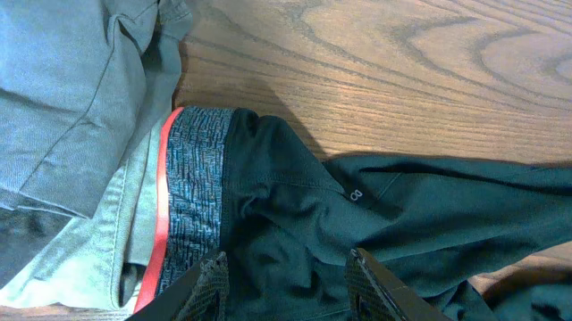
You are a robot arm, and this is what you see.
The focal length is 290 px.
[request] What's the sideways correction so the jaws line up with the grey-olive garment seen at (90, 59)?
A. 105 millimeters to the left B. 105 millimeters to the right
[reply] A.
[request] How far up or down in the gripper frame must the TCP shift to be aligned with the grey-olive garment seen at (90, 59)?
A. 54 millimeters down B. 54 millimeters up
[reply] B.
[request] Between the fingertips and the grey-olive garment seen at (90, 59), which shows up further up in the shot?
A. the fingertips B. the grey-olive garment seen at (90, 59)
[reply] B.
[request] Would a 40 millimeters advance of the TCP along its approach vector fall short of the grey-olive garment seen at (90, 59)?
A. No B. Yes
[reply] B.
